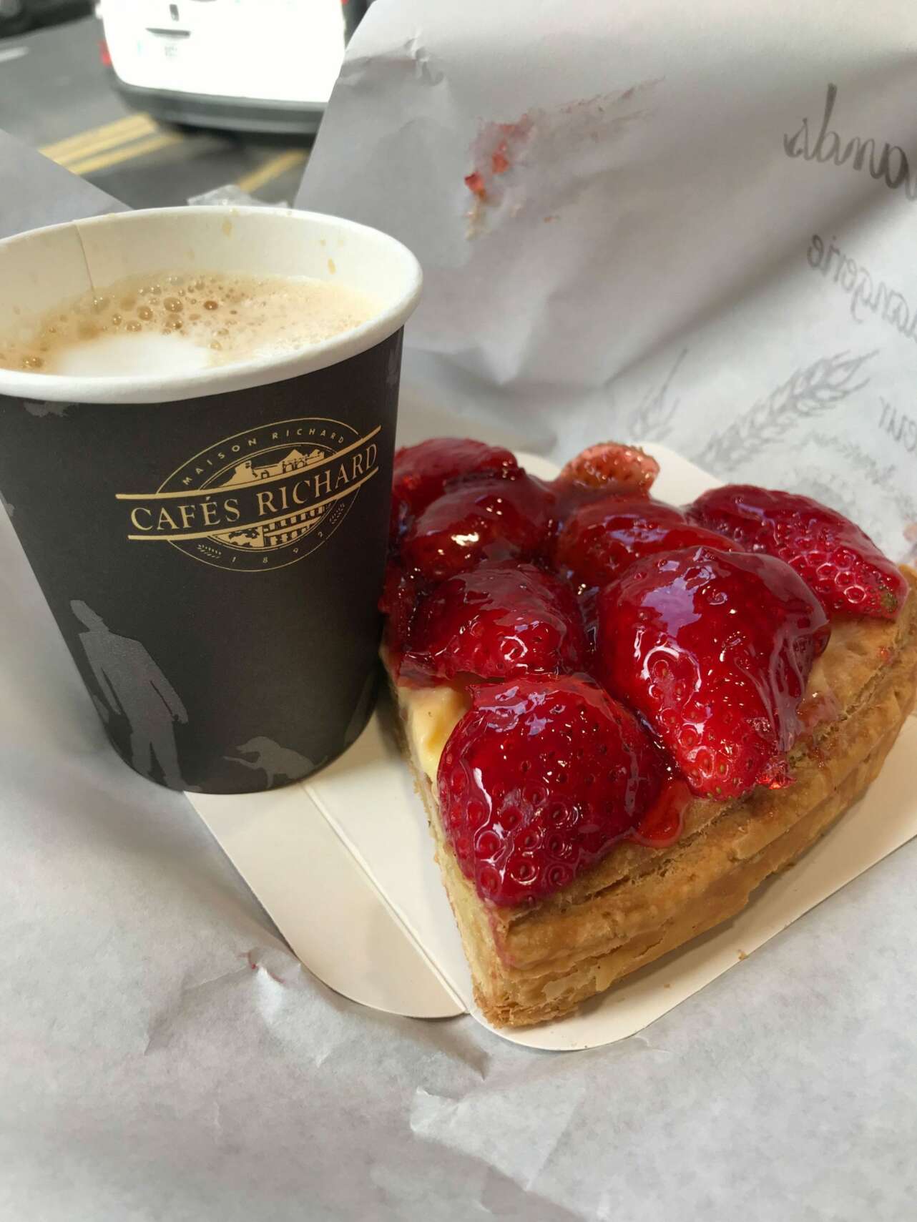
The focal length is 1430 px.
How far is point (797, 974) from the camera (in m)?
0.191
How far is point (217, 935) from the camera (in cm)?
19.3
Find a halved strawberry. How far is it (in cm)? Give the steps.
Pixel: (713, 660)
Endpoints: (669, 553), (774, 787)
Apparent size = √((774 - 669)² + (787 - 553)²) = 256 px
Actual size ≈ 3.5 cm
Depth = focal length · actual size / apparent size = 1430 · 3.5 / 256 = 19.6 cm
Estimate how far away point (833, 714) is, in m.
0.204
